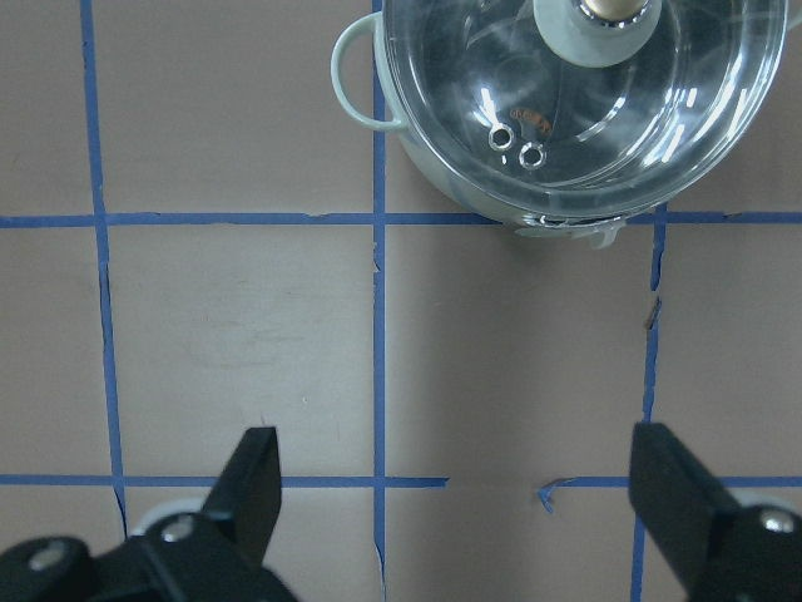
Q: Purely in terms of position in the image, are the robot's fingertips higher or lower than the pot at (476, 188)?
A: Lower
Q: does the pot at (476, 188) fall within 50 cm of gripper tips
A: Yes
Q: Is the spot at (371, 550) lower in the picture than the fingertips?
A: Yes
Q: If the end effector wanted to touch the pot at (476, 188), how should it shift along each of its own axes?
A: Right: 2.4 cm; up: 6.3 cm; forward: 22.1 cm
